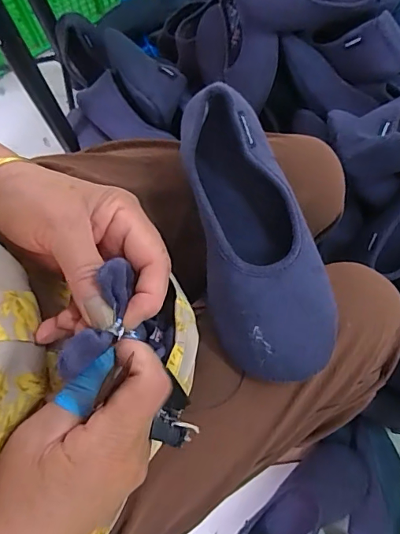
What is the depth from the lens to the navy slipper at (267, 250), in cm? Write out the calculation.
Edges: (203, 88), (302, 382)
Physical span across the view ≈ 24.3 cm
Span in pixels = sqrt((302 - 203)^2 + (382 - 88)^2) = 310 px
Focal length ≈ 450 px
Depth = focal length * physical span / span in pixels = 450 * 24.3 / 310 = 35.3 cm
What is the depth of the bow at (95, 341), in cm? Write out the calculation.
Edges: (127, 261), (65, 382)
Physical span across the view ≈ 7.2 cm
Span in pixels = sqrt((127 - 65)^2 + (382 - 261)^2) = 136 px
Depth = focal length * physical span / span in pixels = 450 * 7.2 / 136 = 23.8 cm
